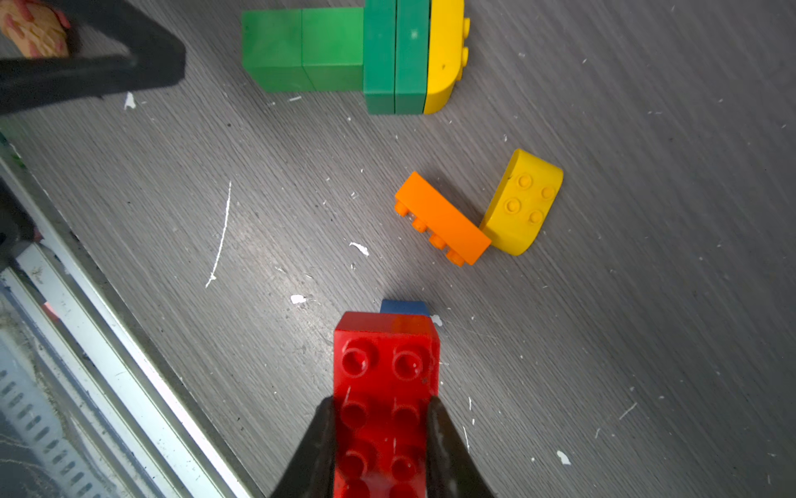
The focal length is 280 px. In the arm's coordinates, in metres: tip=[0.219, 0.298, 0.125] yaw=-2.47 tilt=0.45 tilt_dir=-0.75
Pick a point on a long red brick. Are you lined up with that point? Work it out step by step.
Long red brick: at (386, 367)
Where the gripper would land: (386, 410)
Gap right in the image: about 0.001 m
Gap up in the image: about 0.019 m
Image right, in the arm's axes = (cos(yaw), sin(yaw)) = (cos(-2.47), sin(-2.47)) = (-0.783, -0.622)
Image up, in the arm's axes = (-sin(yaw), cos(yaw)) = (0.622, -0.783)
Move = gap right * image right + gap up * image up = 0.001 * (-0.783, -0.622) + 0.019 * (0.622, -0.783) = (0.011, -0.015) m
Target = tip + move = (0.219, 0.298) + (0.011, -0.015) = (0.230, 0.283) m
Length of the move = sqrt(0.011^2 + (-0.015)^2) = 0.019 m
Lined up (within 0.02 m)? 0.019 < 0.02, so yes
